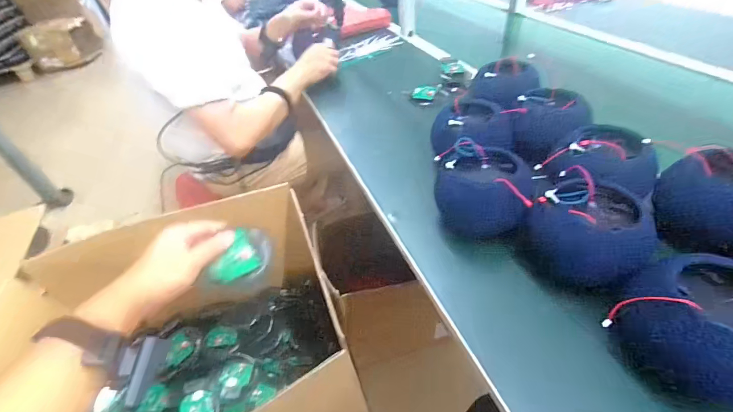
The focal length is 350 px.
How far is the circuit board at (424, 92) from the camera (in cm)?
83.4
